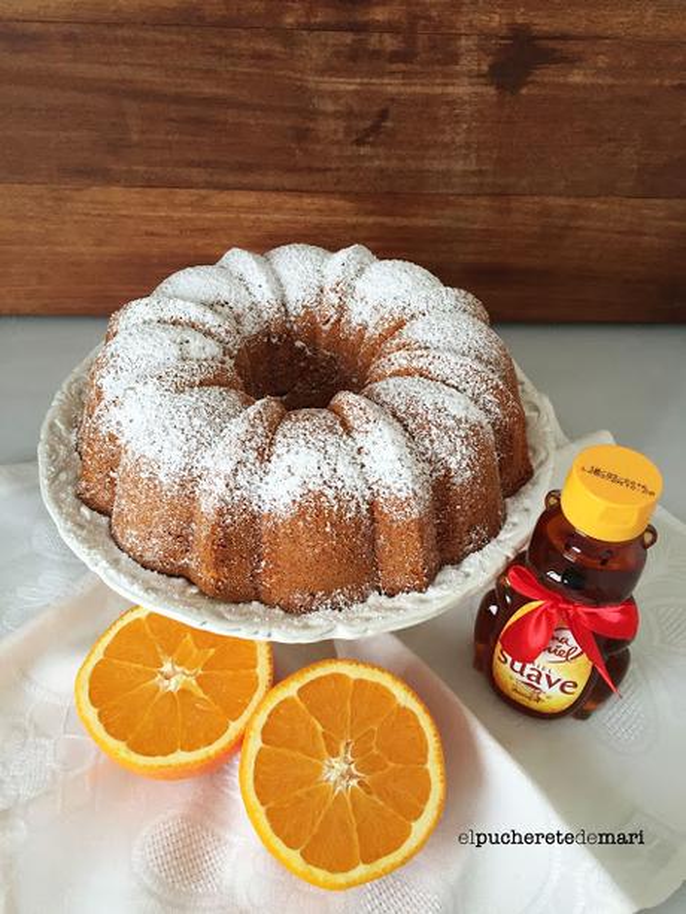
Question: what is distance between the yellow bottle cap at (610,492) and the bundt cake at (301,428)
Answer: About 165mm

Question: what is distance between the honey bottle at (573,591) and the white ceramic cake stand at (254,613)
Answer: About 156mm

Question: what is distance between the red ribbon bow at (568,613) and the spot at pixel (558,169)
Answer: About 326mm

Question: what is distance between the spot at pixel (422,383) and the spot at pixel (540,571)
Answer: About 118mm

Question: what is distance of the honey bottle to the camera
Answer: About 655mm

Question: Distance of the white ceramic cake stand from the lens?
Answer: About 670mm

